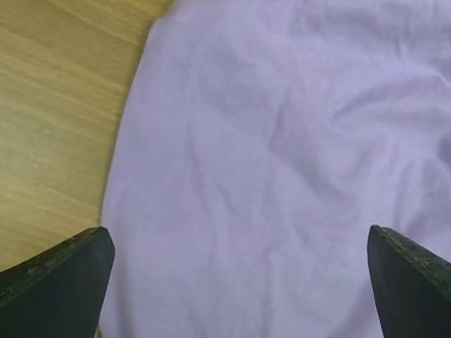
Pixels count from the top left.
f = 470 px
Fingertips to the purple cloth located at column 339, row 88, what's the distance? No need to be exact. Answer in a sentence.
The gap between the jaw tips and the purple cloth is about 25 cm.
